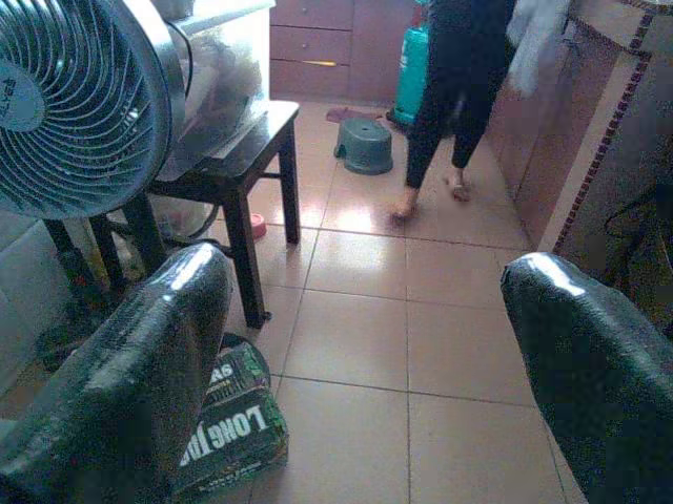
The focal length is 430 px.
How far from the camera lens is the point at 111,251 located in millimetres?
940

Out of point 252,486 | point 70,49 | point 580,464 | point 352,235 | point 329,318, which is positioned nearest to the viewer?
point 580,464

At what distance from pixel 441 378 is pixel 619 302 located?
0.873 metres

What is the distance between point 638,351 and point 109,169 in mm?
416

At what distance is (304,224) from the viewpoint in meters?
1.280

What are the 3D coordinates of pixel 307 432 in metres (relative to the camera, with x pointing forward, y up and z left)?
(0.805, -0.351, 0.059)

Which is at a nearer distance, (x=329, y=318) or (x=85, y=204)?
(x=85, y=204)

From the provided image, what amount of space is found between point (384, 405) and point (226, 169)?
0.544 m

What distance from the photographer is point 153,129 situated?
1.213 feet

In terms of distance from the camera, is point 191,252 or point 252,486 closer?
point 191,252

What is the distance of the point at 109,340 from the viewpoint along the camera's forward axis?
0.062 metres

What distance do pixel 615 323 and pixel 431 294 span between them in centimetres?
101.0

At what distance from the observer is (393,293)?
1.057 metres

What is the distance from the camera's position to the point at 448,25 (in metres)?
1.113

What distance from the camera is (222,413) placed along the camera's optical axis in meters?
0.687

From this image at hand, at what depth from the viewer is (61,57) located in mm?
339

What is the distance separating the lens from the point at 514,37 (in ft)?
3.664

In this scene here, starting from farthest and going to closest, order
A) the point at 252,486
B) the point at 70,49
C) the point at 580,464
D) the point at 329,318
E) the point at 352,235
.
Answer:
1. the point at 352,235
2. the point at 329,318
3. the point at 252,486
4. the point at 70,49
5. the point at 580,464

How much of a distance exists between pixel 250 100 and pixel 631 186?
2.694 feet

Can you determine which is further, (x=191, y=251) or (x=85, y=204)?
(x=85, y=204)

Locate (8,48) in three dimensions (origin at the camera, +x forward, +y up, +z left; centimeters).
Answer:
(33.3, 15.7, 26.0)

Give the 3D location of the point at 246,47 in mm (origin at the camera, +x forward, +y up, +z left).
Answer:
(804, 381, 176)

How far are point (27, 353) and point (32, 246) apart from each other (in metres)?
0.217
